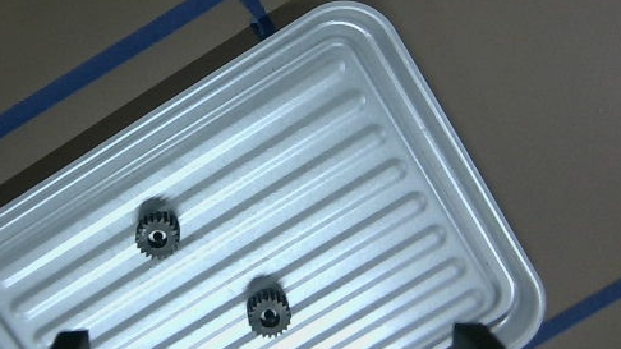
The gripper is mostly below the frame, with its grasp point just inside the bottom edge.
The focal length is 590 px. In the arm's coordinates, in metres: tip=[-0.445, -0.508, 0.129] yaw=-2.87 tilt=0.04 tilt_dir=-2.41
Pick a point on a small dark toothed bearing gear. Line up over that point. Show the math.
Small dark toothed bearing gear: at (157, 232)
Where the gripper would land: (239, 216)
Error right in the picture ≈ -0.040 m
Error up in the picture ≈ -0.005 m
Picture right, in the arm's axes = (cos(yaw), sin(yaw)) = (cos(-2.87), sin(-2.87)) = (-0.963, -0.268)
Picture up, in the arm's axes = (-sin(yaw), cos(yaw)) = (0.268, -0.963)
Move = error right × picture right + error up × picture up = -0.040 × (-0.963, -0.268) + (-0.005) × (0.268, -0.963) = (0.037, 0.016) m
Target = tip + move = (-0.445, -0.508) + (0.037, 0.016) = (-0.408, -0.492) m
Length of the move = √(0.037² + 0.016²) = 0.040 m
Lined up before the move (within 0.02 m)? 0.040 ≥ 0.02, so no
